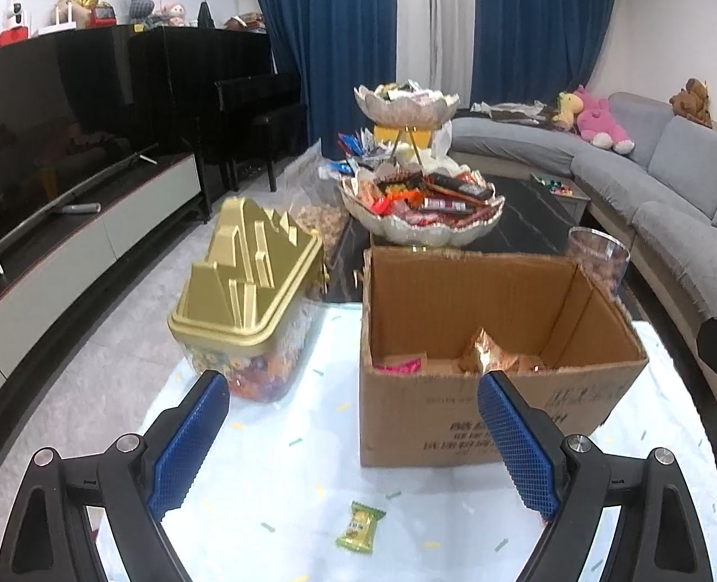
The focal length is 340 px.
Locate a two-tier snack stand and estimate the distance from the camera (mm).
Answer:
(421, 210), 502 mm

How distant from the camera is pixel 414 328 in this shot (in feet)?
1.21

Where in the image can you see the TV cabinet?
[54,248]

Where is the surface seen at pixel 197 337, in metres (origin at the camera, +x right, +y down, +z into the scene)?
(-0.156, 0.046, 0.301)

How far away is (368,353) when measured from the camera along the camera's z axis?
0.699ft

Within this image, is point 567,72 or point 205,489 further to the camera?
point 567,72

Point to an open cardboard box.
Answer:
(473,403)

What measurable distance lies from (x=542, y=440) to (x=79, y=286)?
4.230 feet

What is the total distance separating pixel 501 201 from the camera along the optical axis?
0.52 meters

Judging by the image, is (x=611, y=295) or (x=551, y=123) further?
(x=551, y=123)

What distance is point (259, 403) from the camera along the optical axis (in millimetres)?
351

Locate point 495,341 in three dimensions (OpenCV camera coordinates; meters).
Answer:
(0.162, 0.060, 0.375)

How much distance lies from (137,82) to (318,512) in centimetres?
187.7

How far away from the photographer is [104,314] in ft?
3.48

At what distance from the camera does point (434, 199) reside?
505 millimetres

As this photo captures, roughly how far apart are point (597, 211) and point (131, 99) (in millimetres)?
2372

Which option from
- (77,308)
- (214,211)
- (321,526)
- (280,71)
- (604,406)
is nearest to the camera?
(604,406)

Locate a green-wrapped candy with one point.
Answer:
(360, 527)

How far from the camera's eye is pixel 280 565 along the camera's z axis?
0.21m

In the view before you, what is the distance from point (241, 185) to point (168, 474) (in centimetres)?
228.9

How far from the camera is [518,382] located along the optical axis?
0.654 ft
